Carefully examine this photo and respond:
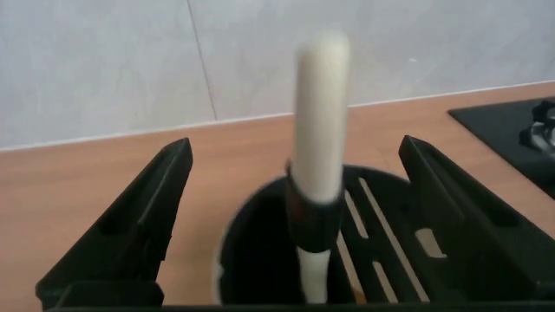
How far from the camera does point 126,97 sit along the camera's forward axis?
62.9cm

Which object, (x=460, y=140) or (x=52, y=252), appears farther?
(x=460, y=140)

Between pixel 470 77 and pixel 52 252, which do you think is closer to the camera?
pixel 52 252

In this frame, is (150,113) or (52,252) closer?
(52,252)

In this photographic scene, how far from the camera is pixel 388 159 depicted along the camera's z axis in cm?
54.2

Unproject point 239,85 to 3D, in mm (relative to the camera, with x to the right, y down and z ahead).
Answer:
(-88, -171, 650)

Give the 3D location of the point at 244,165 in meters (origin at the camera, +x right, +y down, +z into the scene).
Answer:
(-0.062, 0.012, 0.532)

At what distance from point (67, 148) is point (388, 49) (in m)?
0.746

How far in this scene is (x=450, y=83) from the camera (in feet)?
2.401

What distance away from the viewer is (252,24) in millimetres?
575

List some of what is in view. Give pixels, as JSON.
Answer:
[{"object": "holder", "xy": [381, 230]}, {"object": "black band", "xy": [314, 218]}]

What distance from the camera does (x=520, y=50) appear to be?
702mm

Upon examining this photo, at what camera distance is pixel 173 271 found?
36.2cm

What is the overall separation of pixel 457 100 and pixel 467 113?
0.082m

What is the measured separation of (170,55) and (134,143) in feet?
0.665

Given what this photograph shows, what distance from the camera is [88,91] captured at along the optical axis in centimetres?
60.8

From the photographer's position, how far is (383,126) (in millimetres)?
640

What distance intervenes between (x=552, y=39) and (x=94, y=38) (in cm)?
106.1
